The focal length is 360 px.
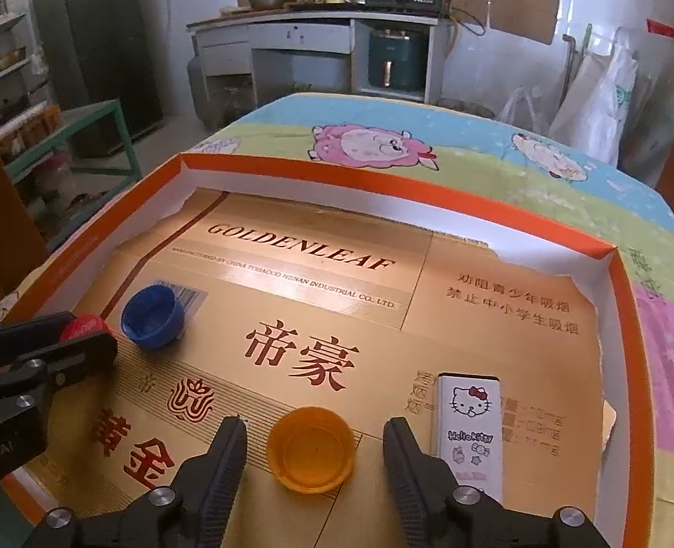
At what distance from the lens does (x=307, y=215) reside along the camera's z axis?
0.23 m

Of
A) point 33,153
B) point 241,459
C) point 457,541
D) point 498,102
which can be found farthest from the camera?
point 498,102

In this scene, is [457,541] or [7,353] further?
[7,353]

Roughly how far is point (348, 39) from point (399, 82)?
295 mm

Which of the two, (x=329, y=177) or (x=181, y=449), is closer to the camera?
(x=181, y=449)

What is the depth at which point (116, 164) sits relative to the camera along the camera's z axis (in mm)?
1891

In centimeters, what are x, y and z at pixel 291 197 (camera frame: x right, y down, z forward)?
(-2.9, -5.1, 23.6)

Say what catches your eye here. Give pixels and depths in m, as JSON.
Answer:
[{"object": "white Hello Kitty box", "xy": [469, 429], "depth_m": 0.111}, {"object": "orange cap", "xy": [311, 448], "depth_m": 0.114}]

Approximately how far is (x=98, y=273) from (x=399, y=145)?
0.27 meters

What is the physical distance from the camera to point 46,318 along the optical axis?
0.455 ft

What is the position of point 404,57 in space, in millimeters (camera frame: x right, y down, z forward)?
(298, -950, 1358)

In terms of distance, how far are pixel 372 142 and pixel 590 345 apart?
10.06 inches

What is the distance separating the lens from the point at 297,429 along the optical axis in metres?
0.12

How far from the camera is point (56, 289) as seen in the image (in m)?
0.17

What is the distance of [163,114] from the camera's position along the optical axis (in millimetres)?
2412

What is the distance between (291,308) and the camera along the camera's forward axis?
0.541ft

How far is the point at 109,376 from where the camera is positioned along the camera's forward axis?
5.59 inches

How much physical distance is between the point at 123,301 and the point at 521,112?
118.0cm
